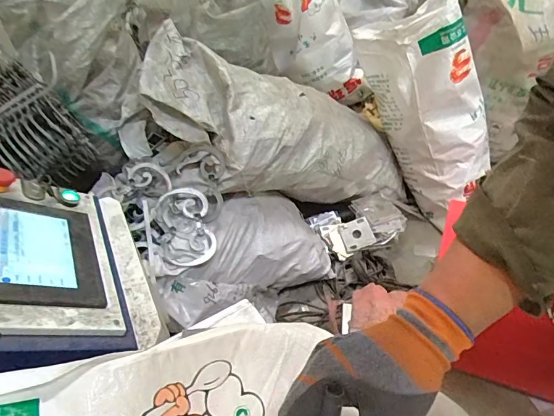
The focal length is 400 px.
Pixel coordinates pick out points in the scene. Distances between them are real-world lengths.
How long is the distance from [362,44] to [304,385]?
1205 millimetres

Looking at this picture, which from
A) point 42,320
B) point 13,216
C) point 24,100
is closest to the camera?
point 42,320

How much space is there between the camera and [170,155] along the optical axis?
1.11 metres

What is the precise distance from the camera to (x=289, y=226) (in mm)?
1194

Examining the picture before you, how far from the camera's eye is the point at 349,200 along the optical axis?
1.45m

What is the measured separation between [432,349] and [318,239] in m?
0.94

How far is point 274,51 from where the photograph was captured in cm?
160.4

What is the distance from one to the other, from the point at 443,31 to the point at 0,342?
1.22 m

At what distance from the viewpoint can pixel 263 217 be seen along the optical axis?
1.14m

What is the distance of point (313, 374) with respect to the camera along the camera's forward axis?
31.0 centimetres

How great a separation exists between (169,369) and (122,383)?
0.133ft

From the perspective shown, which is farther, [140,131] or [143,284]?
[140,131]

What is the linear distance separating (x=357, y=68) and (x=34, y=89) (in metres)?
1.11

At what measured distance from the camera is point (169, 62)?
1.04 metres

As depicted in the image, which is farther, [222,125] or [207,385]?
[222,125]

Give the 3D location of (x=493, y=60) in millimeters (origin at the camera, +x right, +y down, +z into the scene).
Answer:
(746, -506, 1385)

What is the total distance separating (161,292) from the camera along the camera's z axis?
965 millimetres

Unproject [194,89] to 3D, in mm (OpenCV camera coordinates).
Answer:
(-215, -309, 1050)

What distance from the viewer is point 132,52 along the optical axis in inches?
48.42

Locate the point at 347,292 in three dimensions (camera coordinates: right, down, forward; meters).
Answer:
(0.210, 0.254, 1.208)

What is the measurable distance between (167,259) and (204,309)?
15.4cm

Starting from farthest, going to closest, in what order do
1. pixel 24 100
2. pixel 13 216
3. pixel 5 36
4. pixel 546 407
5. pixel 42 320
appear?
pixel 5 36, pixel 24 100, pixel 546 407, pixel 13 216, pixel 42 320

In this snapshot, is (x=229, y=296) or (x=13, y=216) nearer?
(x=13, y=216)
